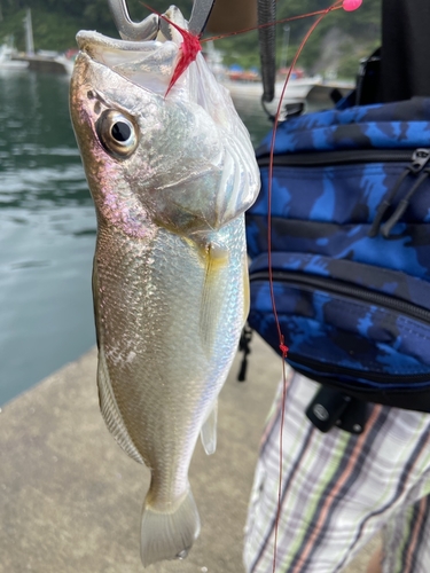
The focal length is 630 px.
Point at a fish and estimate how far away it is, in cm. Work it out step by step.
Position in the image: (162, 259)
Edge pixels: (166, 12), (176, 557)
Span in the image = √((176 − 166)² + (557 − 12)²) = 545 px
True span ≈ 25.0 cm
Distance from the camera = focal length × true span / span in the image = 630 × 25.0 / 545 = 28.9 cm
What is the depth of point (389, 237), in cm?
33.7
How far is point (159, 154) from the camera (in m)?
0.28
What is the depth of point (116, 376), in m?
0.31
